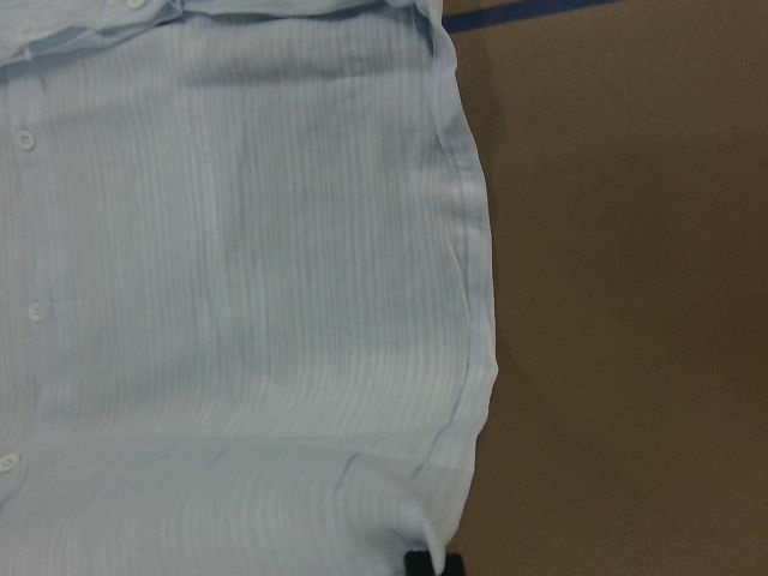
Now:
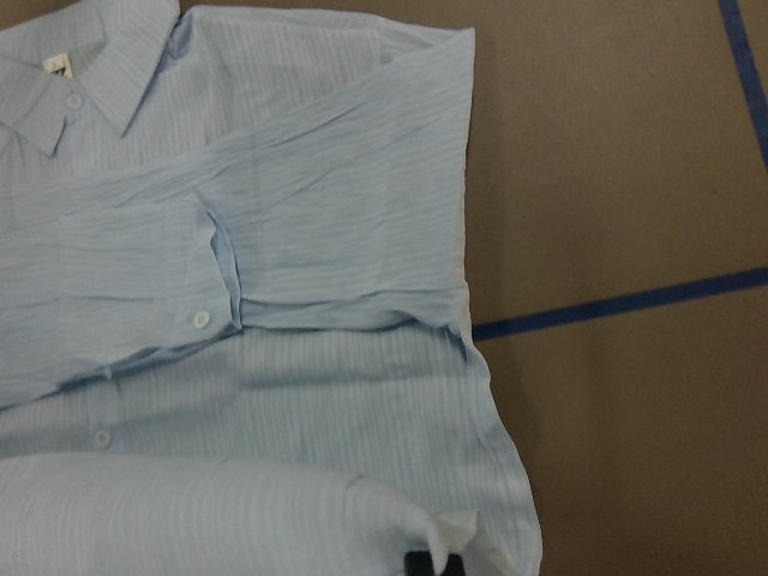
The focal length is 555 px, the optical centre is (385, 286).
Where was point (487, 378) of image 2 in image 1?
[454, 66]
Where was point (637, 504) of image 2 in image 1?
[597, 213]
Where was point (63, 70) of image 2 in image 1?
out of view
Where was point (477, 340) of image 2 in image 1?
[447, 31]
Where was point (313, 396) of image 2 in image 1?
[259, 92]
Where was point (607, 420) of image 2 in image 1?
[579, 123]
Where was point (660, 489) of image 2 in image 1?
[624, 197]
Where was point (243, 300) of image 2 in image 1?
out of view
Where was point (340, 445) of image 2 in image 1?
[285, 146]
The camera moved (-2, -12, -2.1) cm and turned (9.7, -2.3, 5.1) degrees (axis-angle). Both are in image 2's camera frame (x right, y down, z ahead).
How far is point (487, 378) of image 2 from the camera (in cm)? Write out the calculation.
Same point in image 1: (454, 66)
Lens distortion: small
Without the rotation = (454, 66) rotated by (-9.7, 2.3, -5.1) degrees = (458, 162)
Disparity in y = 162 - 378 = -216 px
Pixels from centre = 162 - 286 = -124 px
Depth = (focal length * move down - pixels from centre * move ahead) / disparity = (555 * (-12) - (-124) * (-2.1)) / (-216) = (-6660 - 260.4) / (-216) = -6920.4 / (-216) = 32.0 cm
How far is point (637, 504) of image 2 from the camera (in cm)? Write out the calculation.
Same point in image 1: (597, 213)
Lens distortion: small
Without the rotation = (597, 213) rotated by (-9.7, 2.3, -5.1) degrees = (617, 287)
Disparity in y = 287 - 504 = -217 px
Pixels from centre = 287 - 286 = 1 px
Depth = (focal length * move down - pixels from centre * move ahead) / disparity = (555 * (-12) - 1 * (-2.1)) / (-217) = (-6660 - (-2.1)) / (-217) = -6657.9 / (-217) = 30.7 cm
